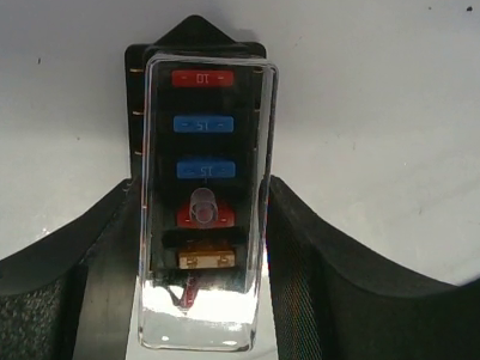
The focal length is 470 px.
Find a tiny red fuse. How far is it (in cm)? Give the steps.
Location: (183, 78)
Edge pixels: (171, 78), (234, 78)
Size in pixels = 234 - 171 = 63 px
True size ≈ 1.9 cm
Depth = focal length · true size / size in pixels = 470 · 1.9 / 63 = 14.2 cm
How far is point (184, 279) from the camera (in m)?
0.153
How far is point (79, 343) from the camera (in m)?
0.076
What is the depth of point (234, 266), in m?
0.153
